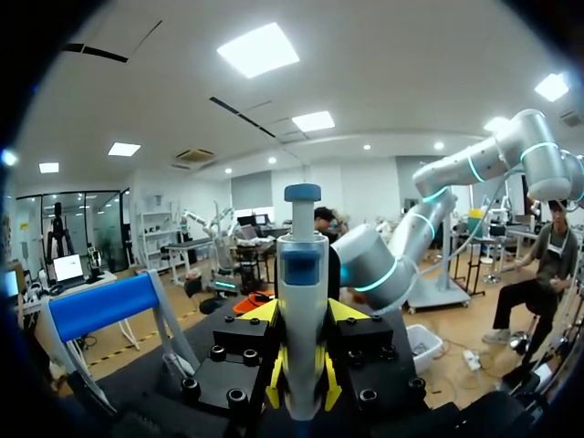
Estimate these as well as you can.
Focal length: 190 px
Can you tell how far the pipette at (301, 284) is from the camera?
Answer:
about 0.078 m
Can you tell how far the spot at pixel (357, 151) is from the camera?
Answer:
about 4.336 m
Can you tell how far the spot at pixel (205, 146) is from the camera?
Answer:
about 3.260 m
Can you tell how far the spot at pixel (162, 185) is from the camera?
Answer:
about 3.956 m
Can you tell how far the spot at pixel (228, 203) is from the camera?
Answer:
about 6.405 m
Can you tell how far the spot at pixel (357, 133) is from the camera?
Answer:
about 3.318 m
